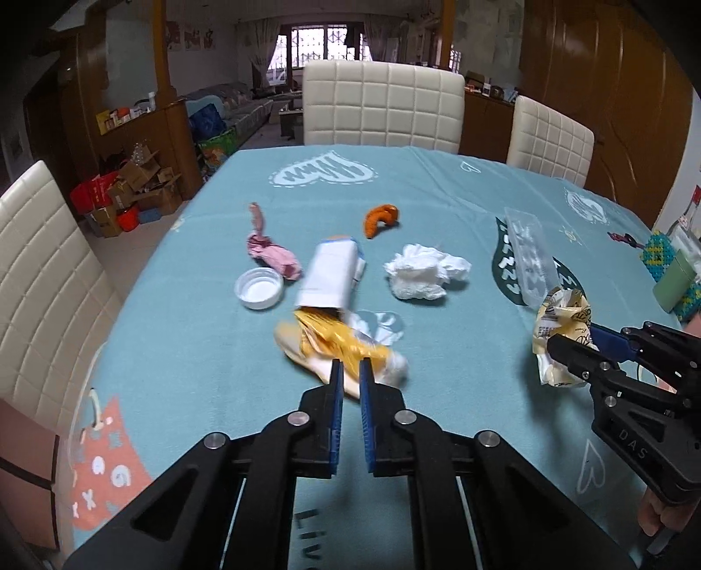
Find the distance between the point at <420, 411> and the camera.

164 mm.

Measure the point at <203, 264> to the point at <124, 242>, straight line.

2117 mm.

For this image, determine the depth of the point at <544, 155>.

604 mm.

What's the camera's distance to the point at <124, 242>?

1533 mm.

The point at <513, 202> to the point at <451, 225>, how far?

179 mm.

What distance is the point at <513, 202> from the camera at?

375 mm.

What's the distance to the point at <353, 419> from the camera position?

160 mm.

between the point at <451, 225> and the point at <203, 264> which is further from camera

The point at <451, 225>.

